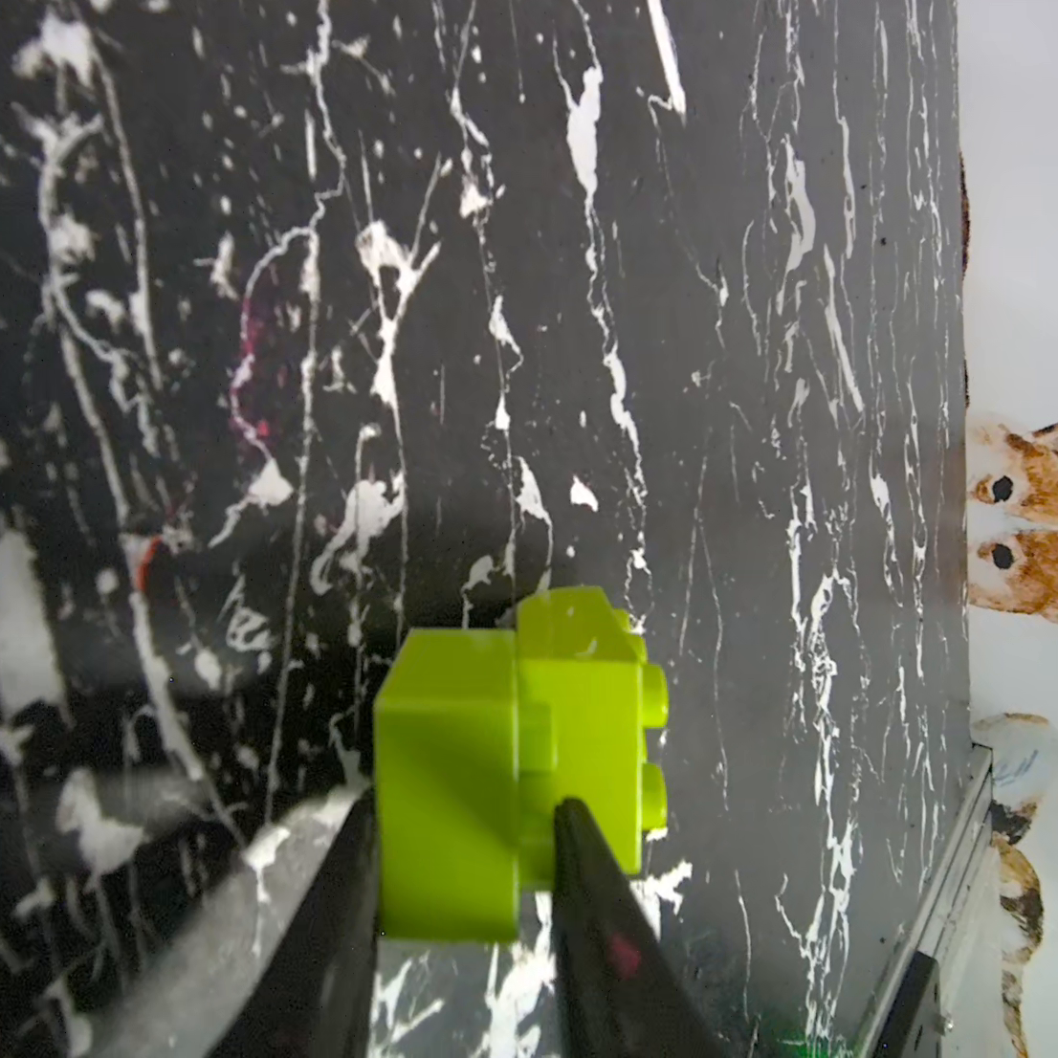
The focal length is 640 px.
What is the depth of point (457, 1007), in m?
0.126
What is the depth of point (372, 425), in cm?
10.9
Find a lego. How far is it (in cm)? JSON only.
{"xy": [514, 716], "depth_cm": 8.4}
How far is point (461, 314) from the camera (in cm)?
12.2
